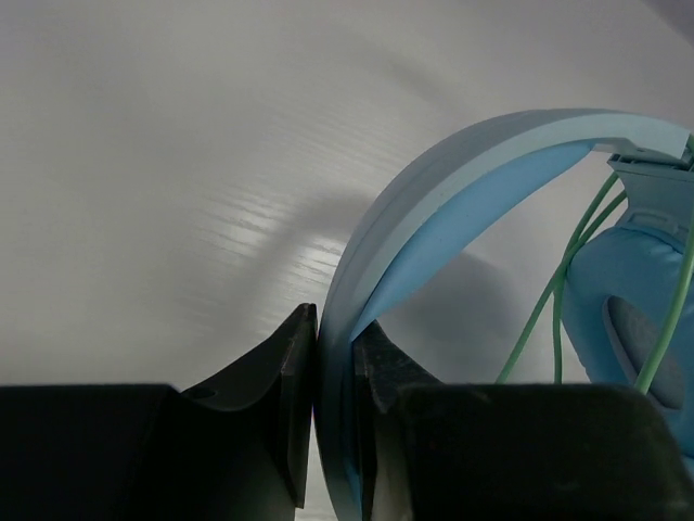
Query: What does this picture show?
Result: It shows a black gripper holding light blue headphones with a green cable over a pale surface.
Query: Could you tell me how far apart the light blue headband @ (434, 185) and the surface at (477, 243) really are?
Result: 0.182 meters.
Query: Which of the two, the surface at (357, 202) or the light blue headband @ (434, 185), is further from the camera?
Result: The surface at (357, 202).
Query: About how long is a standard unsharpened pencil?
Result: A standard unsharpened pencil is about 19 centimetres long.
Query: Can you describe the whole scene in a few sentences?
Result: A black gripper is holding the curved band of a pair of light blue headphones above a pale surface with a faint wood grain. A padded ear cup and a thin green cable are visible on the right. Soft shadows fall on the surface below.
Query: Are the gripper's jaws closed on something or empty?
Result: The jaws are closed on a curved band.
